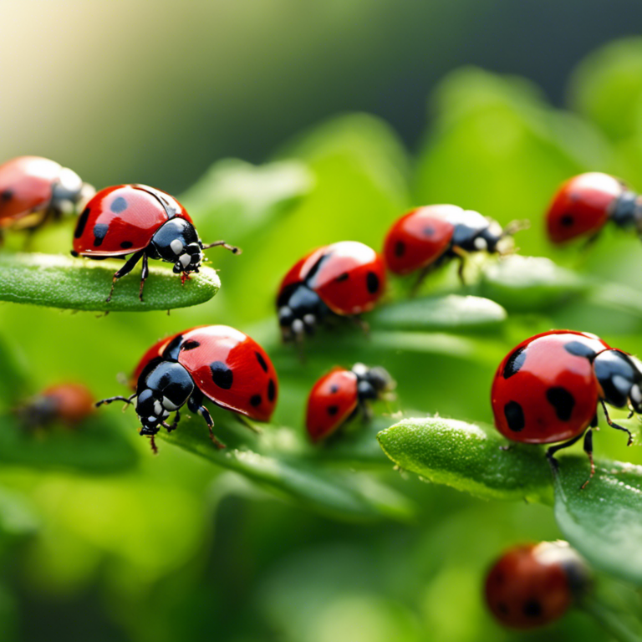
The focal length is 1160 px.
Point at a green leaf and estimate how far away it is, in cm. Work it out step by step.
Location: (291, 471)
Edge pixels: (163, 434), (409, 517)
Apparent size = sqrt((409 - 163)^2 + (517 - 434)^2) = 260 px
Real size ≈ 1.1 cm
Depth = focal length * real size / apparent size = 1160 * 1.1 / 260 = 4.9 cm
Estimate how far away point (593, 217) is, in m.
0.062
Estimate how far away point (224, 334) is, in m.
0.048
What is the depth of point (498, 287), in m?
0.050
